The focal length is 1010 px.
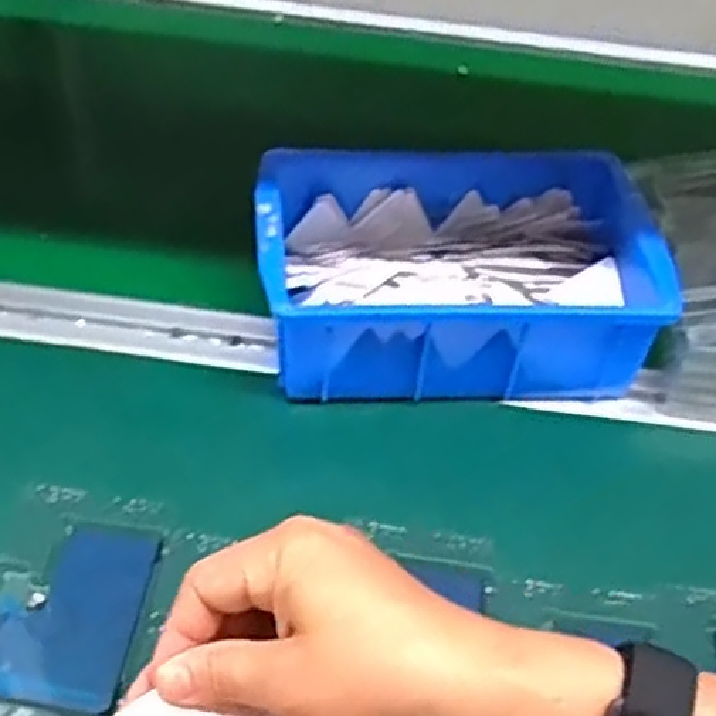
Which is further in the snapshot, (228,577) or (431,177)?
(431,177)

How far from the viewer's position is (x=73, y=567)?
0.44 metres

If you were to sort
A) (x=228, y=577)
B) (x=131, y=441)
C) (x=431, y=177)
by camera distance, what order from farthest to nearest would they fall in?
(x=431, y=177) → (x=131, y=441) → (x=228, y=577)

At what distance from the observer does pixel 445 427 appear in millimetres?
519

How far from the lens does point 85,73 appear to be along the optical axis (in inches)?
32.77

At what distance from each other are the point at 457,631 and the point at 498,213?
0.32 metres

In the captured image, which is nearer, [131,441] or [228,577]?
[228,577]

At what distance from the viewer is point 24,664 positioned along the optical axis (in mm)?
404

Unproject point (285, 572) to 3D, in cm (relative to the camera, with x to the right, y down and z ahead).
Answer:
(-2.4, 7.1, 32.2)

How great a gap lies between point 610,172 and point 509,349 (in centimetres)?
12.8

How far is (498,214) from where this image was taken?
0.58 m

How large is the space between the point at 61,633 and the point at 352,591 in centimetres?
16.7

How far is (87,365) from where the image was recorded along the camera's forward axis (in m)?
0.53

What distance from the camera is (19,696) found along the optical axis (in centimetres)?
39.3

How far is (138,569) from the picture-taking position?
17.22 inches

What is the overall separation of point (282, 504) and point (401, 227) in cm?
18.7

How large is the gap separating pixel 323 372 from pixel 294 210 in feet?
0.36

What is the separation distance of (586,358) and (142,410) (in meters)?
0.22

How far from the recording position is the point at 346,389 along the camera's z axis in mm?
514

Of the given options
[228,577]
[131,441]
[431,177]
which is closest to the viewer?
[228,577]

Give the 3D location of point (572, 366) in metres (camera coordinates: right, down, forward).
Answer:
(0.108, 0.007, 0.522)

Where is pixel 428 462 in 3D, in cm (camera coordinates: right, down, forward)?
(3.6, 5.5, 51.2)
